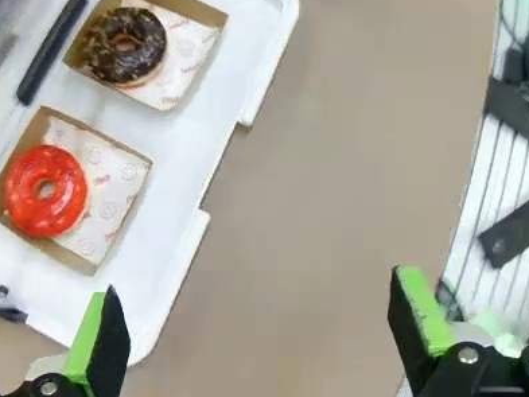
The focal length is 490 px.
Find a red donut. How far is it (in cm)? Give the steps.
Position in the image: (46, 185)
Opposite edges: (45, 146), (45, 236)
Size in pixels = 236 - 146 = 90 px
Physical size ≈ 9.2 cm
Depth = focal length * physical size / size in pixels = 490 * 9.2 / 90 = 50.1 cm
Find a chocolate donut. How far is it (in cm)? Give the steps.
Position in the image: (127, 41)
Opposite edges: (85, 47), (166, 47)
Size in pixels = 166 - 85 = 81 px
Physical size ≈ 8.8 cm
Depth = focal length * physical size / size in pixels = 490 * 8.8 / 81 = 53.2 cm
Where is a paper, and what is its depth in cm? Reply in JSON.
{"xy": [115, 174], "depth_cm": 49.9}
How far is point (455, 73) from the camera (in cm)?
52.2
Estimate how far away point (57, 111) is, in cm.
49.3
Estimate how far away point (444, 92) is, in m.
0.517
